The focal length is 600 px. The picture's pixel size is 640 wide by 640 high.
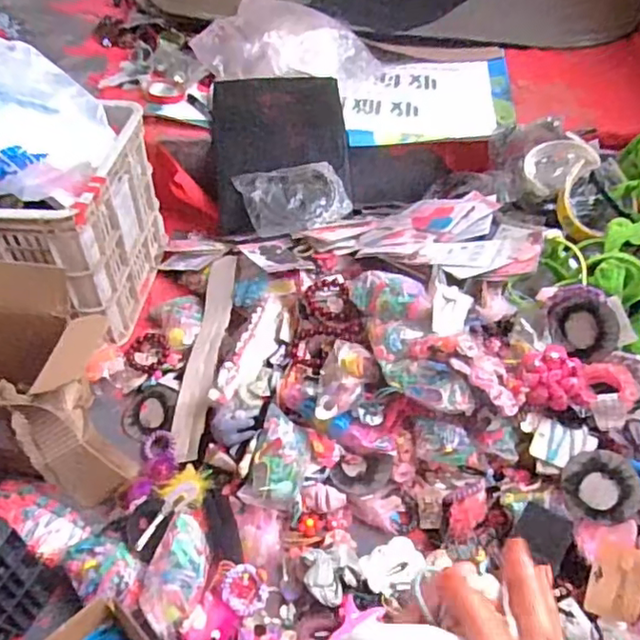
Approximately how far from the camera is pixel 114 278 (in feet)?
3.420

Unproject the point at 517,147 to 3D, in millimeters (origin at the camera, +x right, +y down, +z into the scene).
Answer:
(396, -346, 1209)

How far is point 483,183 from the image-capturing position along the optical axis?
1.205 meters

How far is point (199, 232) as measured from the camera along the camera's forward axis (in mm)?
1291

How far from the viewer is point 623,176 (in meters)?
1.040

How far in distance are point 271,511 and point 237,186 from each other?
669 mm

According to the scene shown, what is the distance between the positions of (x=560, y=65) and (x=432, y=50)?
1.092ft

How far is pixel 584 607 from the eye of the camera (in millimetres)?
764

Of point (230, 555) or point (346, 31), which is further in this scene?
point (346, 31)

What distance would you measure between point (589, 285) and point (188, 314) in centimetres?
66.2

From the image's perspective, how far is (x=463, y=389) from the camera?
83.0 centimetres

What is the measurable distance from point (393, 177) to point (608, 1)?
39.03 inches

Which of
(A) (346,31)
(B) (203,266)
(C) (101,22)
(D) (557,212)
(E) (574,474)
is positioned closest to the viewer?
(E) (574,474)

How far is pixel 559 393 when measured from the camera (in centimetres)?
83.5

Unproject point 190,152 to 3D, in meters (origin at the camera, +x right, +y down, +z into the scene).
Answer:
(-0.273, -0.351, 1.267)

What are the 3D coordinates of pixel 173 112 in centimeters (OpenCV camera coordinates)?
(-32.1, -45.5, 132.7)

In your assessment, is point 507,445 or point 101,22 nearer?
point 507,445

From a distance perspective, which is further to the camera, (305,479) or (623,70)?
(623,70)

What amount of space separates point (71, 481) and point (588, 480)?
27.09 inches

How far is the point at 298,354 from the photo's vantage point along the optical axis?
0.960m

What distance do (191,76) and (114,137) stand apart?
1.450 ft

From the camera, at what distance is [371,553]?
0.844 m

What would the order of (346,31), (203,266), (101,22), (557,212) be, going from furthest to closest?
(101,22) > (346,31) > (203,266) > (557,212)
